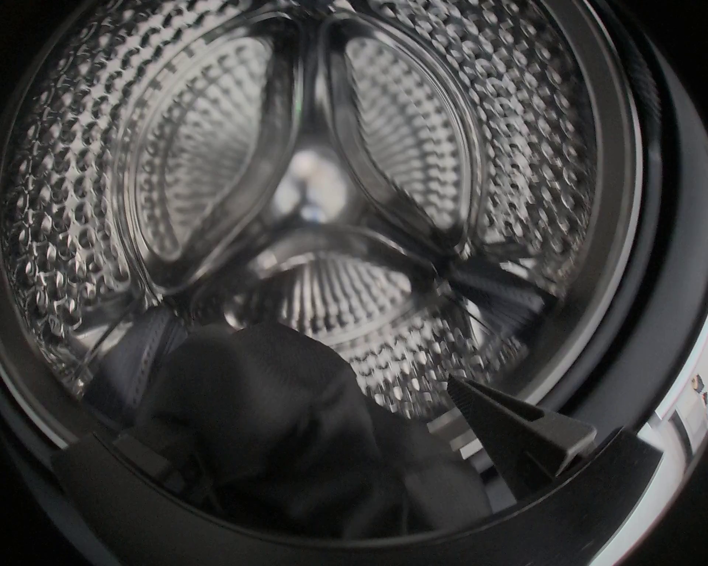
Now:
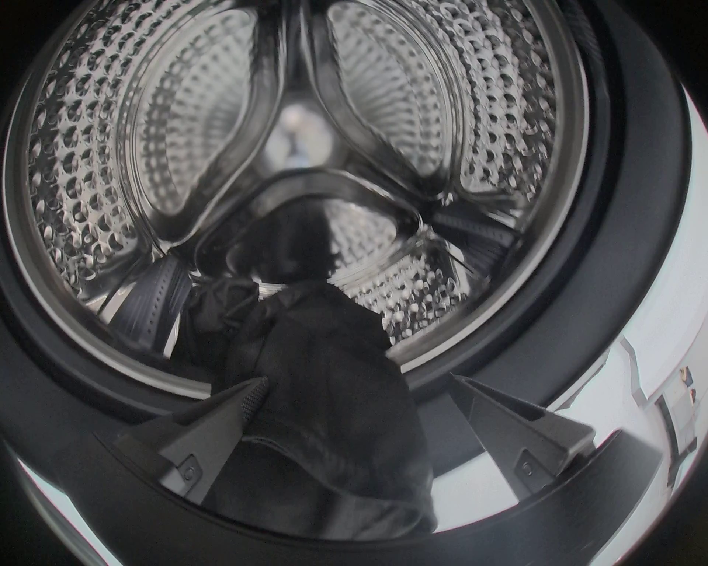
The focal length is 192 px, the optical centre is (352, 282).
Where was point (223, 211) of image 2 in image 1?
[226, 259]
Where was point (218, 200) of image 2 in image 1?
[222, 247]
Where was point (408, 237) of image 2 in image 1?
[422, 293]
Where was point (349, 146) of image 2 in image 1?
[364, 196]
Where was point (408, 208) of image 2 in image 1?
[424, 263]
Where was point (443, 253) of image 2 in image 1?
[461, 311]
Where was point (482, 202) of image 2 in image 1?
[503, 256]
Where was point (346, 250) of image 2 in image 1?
[355, 306]
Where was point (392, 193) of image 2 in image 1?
[407, 248]
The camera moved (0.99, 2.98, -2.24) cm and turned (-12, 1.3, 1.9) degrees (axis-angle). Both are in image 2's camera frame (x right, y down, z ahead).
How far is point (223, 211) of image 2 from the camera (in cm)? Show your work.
Match in image 1: (226, 259)
Lens distortion: too large to triangulate
Estimated depth ≈ 21.6 cm
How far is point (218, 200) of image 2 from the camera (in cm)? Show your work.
Match in image 1: (222, 247)
Lens distortion: too large to triangulate
Estimated depth ≈ 20.5 cm
